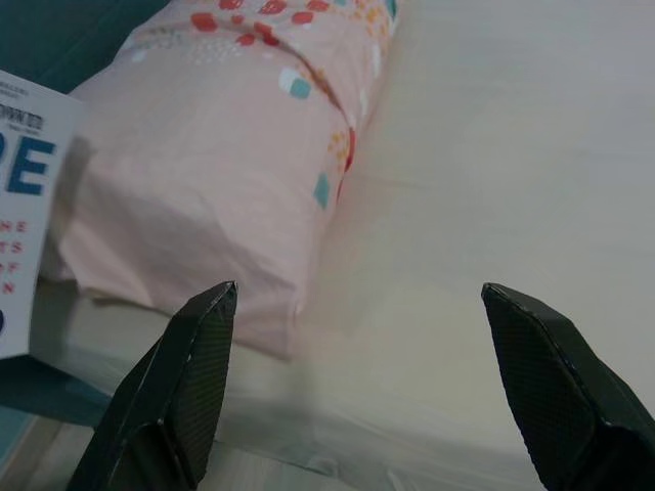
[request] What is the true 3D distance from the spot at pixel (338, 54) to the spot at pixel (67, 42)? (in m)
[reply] 0.359
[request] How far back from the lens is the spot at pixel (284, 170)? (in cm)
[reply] 37.1
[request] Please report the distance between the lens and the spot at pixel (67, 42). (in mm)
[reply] 545
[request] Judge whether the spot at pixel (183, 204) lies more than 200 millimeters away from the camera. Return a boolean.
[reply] true
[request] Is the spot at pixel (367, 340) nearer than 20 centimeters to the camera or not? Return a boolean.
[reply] false
